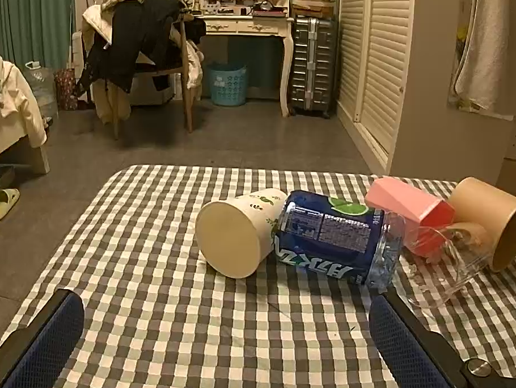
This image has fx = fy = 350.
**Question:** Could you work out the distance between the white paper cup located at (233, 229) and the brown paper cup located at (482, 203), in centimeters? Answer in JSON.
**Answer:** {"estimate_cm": 26.6}

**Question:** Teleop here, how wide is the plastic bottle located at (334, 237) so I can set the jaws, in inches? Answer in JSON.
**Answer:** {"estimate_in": 2.7}

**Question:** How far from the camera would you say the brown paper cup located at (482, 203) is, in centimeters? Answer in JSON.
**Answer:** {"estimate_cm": 29.8}

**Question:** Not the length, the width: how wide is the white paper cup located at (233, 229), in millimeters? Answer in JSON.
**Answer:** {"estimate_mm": 69}

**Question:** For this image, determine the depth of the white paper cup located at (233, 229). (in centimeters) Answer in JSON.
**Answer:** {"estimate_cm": 28.9}

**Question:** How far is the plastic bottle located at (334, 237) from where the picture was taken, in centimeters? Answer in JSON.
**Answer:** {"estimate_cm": 27.7}

